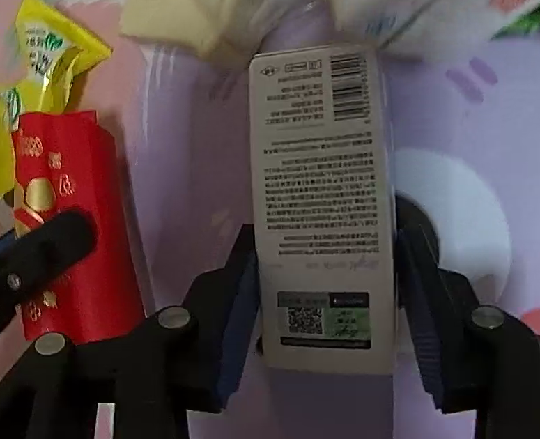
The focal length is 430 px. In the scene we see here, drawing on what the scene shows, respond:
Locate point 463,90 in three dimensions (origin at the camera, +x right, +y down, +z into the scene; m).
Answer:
(0.059, -0.038, 0.116)

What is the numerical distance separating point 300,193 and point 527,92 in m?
0.074

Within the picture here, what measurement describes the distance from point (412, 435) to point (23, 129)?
184 mm

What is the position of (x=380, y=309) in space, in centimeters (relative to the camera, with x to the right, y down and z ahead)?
(2.6, 2.3, 10.2)

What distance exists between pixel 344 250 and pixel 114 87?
147mm

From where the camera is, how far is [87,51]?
7.59 inches

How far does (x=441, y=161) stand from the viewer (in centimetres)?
12.1

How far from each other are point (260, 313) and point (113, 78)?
143 mm

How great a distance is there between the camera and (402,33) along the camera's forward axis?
0.081 metres

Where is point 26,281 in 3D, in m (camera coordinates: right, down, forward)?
(-0.082, 0.025, 0.127)

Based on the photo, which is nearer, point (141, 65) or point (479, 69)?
point (479, 69)

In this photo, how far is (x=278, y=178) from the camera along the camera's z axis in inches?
4.47

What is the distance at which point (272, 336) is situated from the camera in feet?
0.374

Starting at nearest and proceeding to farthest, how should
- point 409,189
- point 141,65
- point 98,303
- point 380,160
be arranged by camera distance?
point 380,160, point 409,189, point 98,303, point 141,65

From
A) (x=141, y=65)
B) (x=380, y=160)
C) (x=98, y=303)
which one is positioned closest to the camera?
(x=380, y=160)

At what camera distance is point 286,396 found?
15.8 cm

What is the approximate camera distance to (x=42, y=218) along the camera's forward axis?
0.151 m

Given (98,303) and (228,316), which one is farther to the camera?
(98,303)

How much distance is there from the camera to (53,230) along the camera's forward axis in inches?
5.21

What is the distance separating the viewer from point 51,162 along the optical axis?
154 millimetres

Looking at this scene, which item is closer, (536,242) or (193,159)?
(536,242)

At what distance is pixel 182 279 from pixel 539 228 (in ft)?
0.445

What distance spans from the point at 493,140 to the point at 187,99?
0.389 ft
